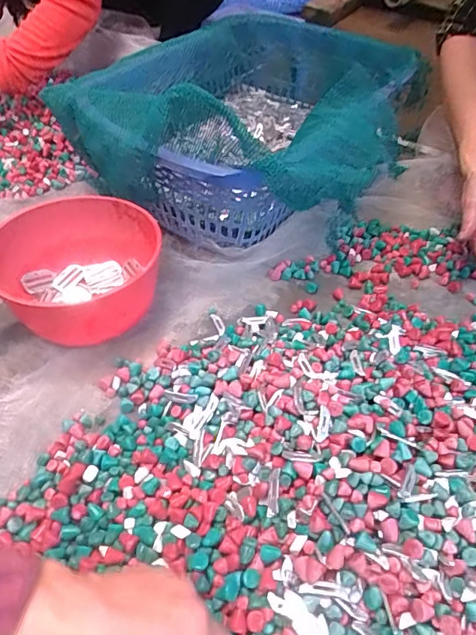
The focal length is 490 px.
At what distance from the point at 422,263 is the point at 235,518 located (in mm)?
434

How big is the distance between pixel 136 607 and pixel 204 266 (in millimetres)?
425

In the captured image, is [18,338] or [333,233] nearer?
[18,338]

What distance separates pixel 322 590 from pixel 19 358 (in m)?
0.392

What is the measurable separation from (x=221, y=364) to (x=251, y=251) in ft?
0.613

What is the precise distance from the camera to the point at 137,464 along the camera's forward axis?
1.486ft

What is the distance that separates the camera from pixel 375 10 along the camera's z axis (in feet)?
6.531

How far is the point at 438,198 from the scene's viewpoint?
0.770m

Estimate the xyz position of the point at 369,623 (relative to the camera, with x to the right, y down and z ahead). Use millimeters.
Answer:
(94, 220, 353)

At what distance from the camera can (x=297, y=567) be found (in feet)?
1.240

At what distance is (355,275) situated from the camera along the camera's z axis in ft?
2.137

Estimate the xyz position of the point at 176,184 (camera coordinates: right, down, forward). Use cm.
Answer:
(-7.4, -16.0, 58.8)

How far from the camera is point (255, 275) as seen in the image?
2.109ft

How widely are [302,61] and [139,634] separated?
0.839m

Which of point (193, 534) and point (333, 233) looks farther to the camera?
point (333, 233)

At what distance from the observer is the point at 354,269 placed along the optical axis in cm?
65.9

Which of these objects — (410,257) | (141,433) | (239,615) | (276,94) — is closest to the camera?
(239,615)

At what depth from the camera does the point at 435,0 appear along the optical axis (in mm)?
1862

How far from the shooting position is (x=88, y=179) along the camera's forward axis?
2.562ft

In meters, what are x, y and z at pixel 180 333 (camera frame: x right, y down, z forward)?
(-0.068, 0.019, 0.577)

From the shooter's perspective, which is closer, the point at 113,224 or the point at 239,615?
the point at 239,615

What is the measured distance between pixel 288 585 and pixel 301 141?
1.497ft

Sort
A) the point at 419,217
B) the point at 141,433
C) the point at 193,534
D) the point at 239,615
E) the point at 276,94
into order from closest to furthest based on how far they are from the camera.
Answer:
the point at 239,615
the point at 193,534
the point at 141,433
the point at 419,217
the point at 276,94
